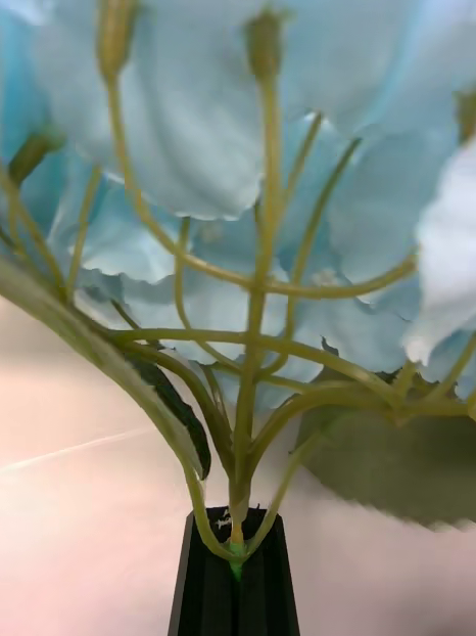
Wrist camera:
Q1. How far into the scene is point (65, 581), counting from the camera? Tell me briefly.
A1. Its depth is about 13.6 cm.

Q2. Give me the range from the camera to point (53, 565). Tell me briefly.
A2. The depth is 13.6 cm.

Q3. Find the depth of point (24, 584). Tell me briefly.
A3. Roughly 13.5 cm.

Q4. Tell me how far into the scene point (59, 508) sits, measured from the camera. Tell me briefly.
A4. I'd estimate 13.6 cm.

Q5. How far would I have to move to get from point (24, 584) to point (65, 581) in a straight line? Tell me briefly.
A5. Best guess: 1.4 cm.

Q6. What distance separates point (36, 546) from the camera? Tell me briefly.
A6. Roughly 13.6 cm from the viewpoint.

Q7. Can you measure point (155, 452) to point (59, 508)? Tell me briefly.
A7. Close to 3.9 cm.

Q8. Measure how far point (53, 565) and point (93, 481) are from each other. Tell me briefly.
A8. That's roughly 3.3 cm.

